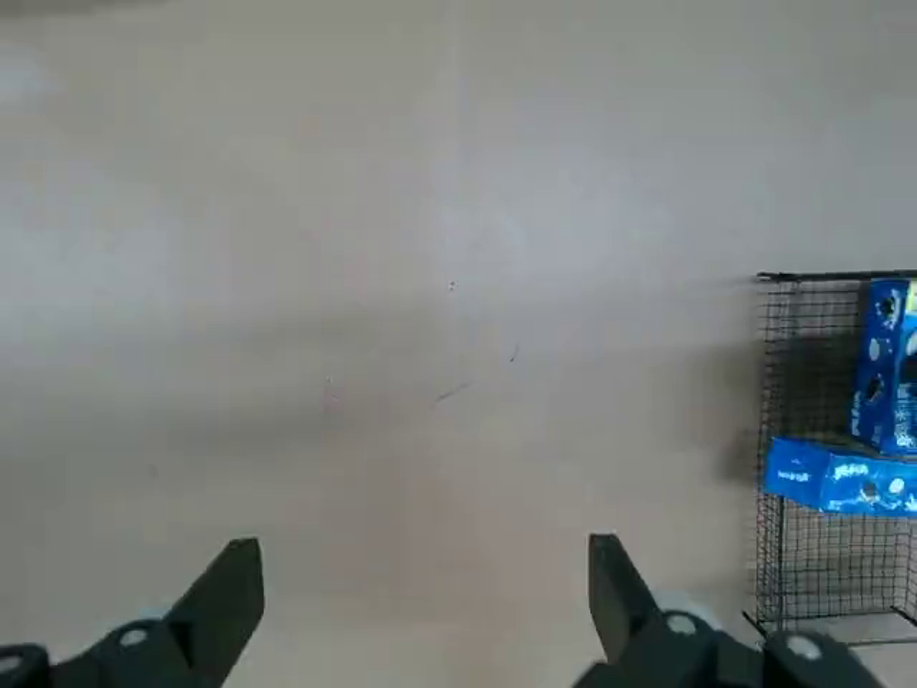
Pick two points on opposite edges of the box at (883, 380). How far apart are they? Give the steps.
Physical size: about 17.4 cm
Edge pixels: (883, 280), (883, 452)
Size in pixels = 452 - 280 = 172 px
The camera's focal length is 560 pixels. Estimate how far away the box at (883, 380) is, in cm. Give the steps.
Distance = focal length * physical size / size in pixels = 560 * 17.4 / 172 = 56.7 cm
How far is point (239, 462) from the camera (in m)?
0.59
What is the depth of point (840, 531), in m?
0.62
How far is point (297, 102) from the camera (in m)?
0.55
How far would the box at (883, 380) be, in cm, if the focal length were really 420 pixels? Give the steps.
Distance = focal length * physical size / size in pixels = 420 * 17.4 / 172 = 42.5 cm
